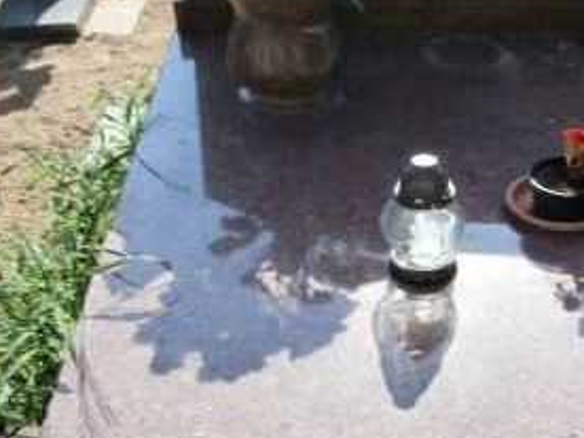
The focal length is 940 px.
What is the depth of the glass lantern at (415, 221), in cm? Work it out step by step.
Endpoints: (420, 151), (419, 289)
Real span ~ 18.3 cm
Apparent span = sqrt((420 - 419)**2 + (289 - 151)**2) = 138 px
Distance = focal length * real span / apparent span = 940 * 18.3 / 138 = 124.7 cm
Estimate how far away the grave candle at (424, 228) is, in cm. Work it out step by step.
Endpoints: (419, 152), (419, 289)
Real span ~ 18.2 cm
Apparent span = 289 - 152 = 137 px
Distance = focal length * real span / apparent span = 940 * 18.2 / 137 = 124.9 cm
